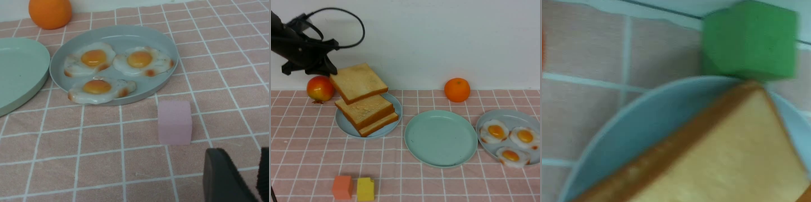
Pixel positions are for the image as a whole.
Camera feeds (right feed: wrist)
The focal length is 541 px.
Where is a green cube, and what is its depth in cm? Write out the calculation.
Pixel: (751, 38)
Opposite edges: (700, 35), (797, 44)
Size in pixels = √((797 - 700)² + (44 - 35)²) = 97 px
True size ≈ 5.0 cm
Depth = focal length × true size / size in pixels = 541 × 5.0 / 97 = 27.9 cm
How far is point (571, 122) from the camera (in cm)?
26.6
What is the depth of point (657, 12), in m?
0.285
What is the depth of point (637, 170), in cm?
24.0
